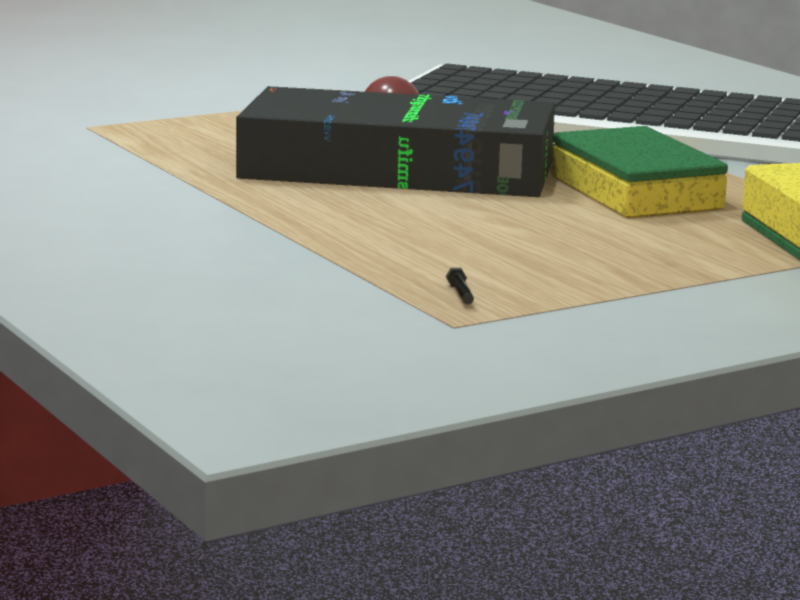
**Which one is closer to the lens, the sponge at (639, 171) or the point at (314, 553), in this image?**
the sponge at (639, 171)

**Tell me which of the point at (74, 20) and the bolt at (460, 284) is more distant from the lens.**
the point at (74, 20)

**Which one is closer to the lens, the point at (792, 156) or the point at (15, 237), in this image?**
the point at (15, 237)

